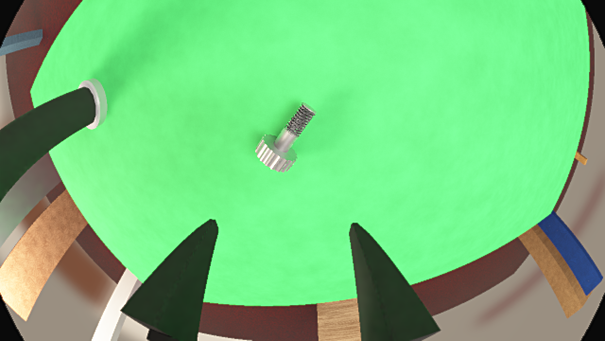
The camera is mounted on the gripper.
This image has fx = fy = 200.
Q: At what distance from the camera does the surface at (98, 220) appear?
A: around 0.363m
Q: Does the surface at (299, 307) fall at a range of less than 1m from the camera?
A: no
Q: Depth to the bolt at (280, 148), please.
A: around 0.224m
